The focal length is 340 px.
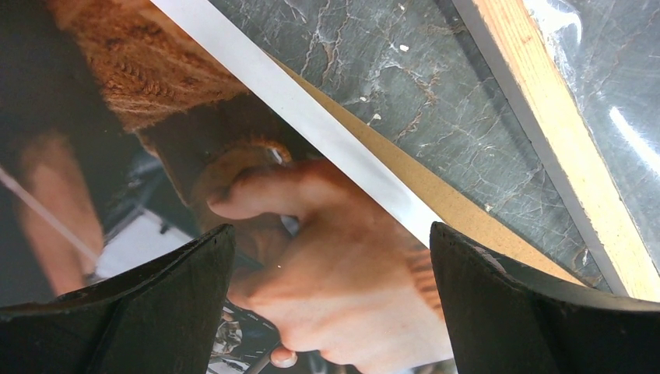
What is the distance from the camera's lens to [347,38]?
145 mm

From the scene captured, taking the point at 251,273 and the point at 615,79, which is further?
the point at 251,273

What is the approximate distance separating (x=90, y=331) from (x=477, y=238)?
164 millimetres

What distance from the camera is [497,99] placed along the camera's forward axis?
0.15m

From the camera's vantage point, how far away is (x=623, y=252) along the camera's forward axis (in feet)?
0.51

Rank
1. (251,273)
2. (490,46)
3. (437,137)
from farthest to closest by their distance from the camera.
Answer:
(251,273), (437,137), (490,46)

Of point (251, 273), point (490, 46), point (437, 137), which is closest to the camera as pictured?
point (490, 46)

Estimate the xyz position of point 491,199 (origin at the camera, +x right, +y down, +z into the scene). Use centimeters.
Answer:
(7.9, 0.6, 17.0)

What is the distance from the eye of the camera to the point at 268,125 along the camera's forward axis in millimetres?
156

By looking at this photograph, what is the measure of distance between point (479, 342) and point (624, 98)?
132mm

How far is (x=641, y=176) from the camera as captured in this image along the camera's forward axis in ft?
0.53

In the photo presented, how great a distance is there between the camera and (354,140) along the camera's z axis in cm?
15.7

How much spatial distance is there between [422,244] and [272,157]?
89mm

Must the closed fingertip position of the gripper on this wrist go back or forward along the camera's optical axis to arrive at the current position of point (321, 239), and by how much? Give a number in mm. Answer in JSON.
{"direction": "forward", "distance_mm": 29}

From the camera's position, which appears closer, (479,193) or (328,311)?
(479,193)

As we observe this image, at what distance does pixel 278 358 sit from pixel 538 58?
8.39 inches

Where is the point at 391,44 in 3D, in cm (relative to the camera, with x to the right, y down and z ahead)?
(2.4, -6.2, 14.5)

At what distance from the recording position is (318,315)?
0.20 meters

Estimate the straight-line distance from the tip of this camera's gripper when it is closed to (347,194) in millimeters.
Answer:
25

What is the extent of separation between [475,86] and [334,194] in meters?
0.08

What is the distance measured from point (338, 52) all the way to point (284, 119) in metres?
0.04

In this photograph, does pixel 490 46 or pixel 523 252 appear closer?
pixel 490 46

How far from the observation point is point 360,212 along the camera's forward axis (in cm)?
17.1

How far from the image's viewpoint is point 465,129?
157mm

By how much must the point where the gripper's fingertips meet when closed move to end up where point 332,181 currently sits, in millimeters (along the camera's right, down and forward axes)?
(1, -22, 16)

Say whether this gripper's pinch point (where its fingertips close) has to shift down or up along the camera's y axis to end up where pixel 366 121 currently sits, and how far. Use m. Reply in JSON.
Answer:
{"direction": "up", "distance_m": 0.050}

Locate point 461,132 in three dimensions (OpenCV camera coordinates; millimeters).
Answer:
(59, -26, 158)
